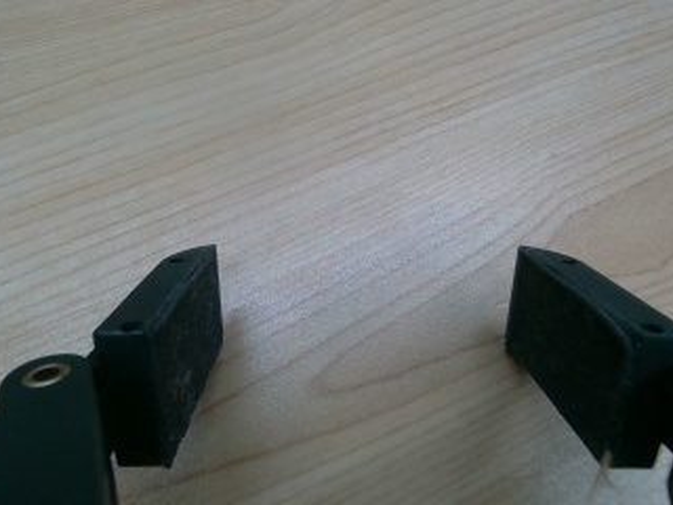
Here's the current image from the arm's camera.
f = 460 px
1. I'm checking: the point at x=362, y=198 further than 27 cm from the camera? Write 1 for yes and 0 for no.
0
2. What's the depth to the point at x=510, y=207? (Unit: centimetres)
12.7
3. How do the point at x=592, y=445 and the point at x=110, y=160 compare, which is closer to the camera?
point at x=592, y=445
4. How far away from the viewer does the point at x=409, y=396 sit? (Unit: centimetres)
10.2
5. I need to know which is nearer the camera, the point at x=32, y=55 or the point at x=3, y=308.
point at x=3, y=308
